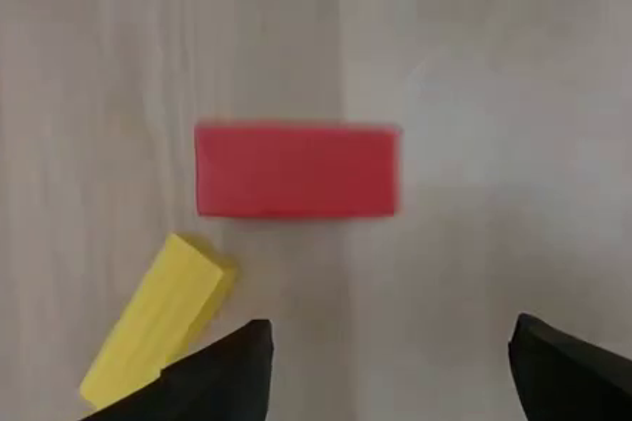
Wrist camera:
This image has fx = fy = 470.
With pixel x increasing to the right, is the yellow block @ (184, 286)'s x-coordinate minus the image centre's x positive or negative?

negative

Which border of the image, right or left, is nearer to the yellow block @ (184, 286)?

left

